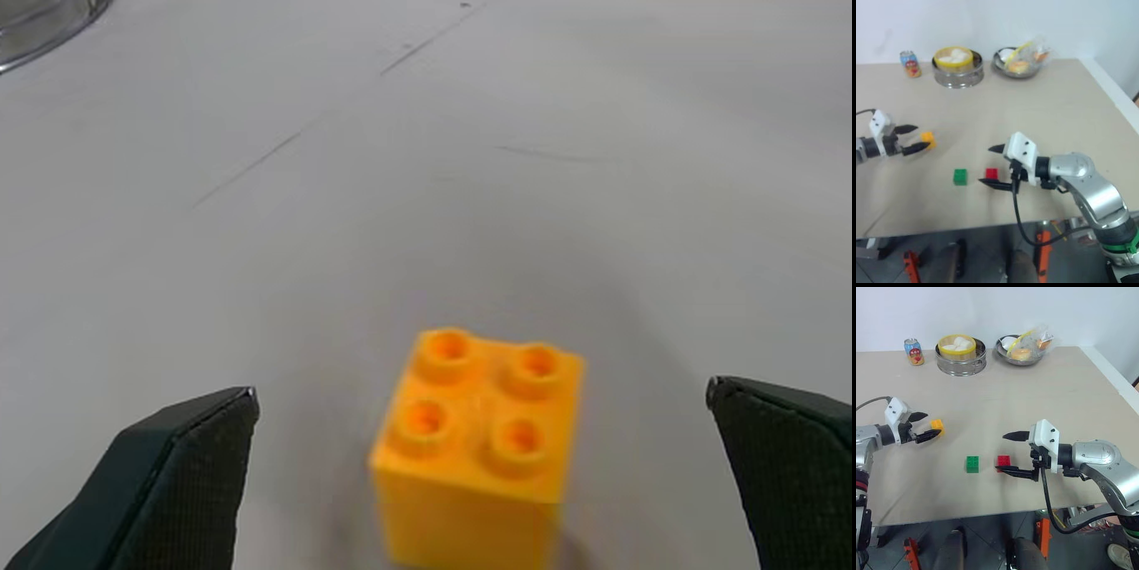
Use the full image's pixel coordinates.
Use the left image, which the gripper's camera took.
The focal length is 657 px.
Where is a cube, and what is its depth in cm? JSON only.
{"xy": [480, 459], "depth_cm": 10.7}
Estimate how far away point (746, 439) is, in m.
0.091
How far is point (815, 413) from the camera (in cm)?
7.6
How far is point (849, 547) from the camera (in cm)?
6.8
